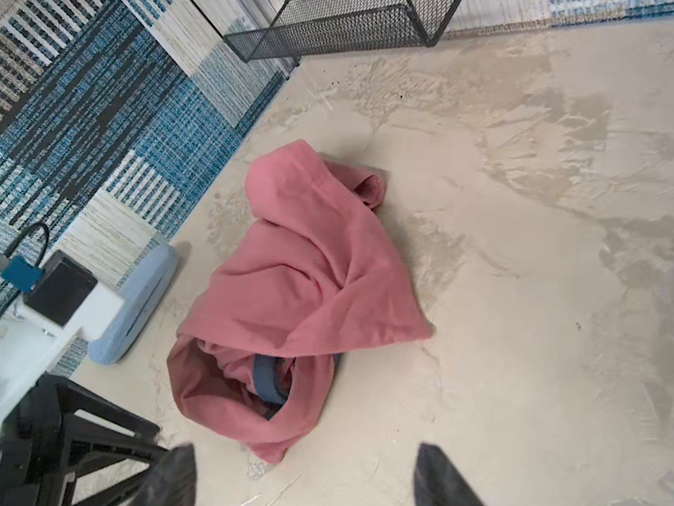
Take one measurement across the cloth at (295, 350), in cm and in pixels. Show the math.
Actual size ≈ 25.5 cm
Opposite edges: (252, 450), (374, 173)
Size in pixels = sqrt((374 - 252)^2 + (450 - 173)^2) = 303 px
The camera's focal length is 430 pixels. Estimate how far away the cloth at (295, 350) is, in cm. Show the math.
Depth = focal length * actual size / size in pixels = 430 * 25.5 / 303 = 36.2 cm
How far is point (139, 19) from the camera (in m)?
0.62
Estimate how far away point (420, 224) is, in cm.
38.0
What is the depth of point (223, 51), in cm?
71.3
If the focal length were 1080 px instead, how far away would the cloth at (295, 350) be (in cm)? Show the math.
Depth = focal length * actual size / size in pixels = 1080 * 25.5 / 303 = 90.9 cm
